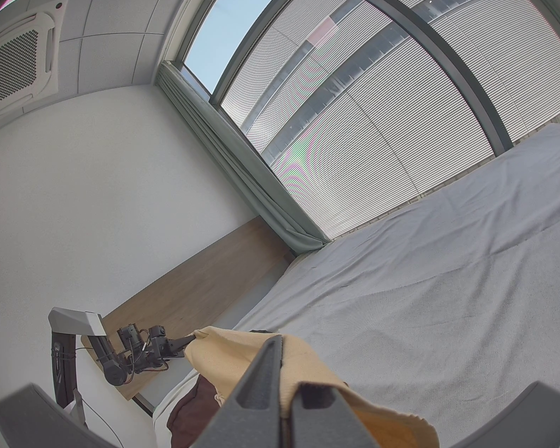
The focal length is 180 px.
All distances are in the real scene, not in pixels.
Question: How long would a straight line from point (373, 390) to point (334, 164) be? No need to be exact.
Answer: About 120 cm.

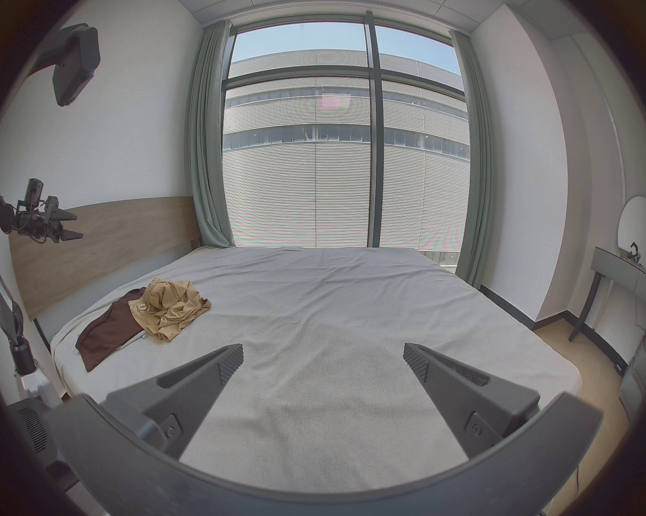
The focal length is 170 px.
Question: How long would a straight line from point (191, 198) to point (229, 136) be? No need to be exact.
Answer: About 65 cm.

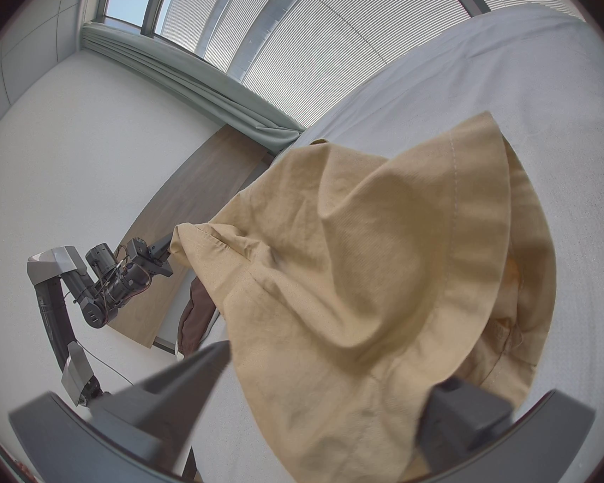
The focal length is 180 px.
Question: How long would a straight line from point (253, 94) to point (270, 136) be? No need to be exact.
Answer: About 30 cm.

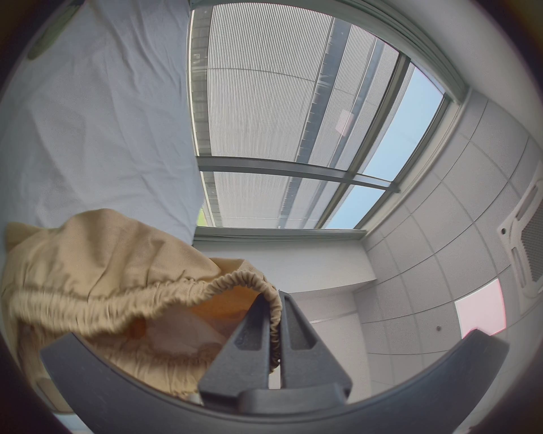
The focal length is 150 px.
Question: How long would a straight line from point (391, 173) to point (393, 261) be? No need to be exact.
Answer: About 131 cm.

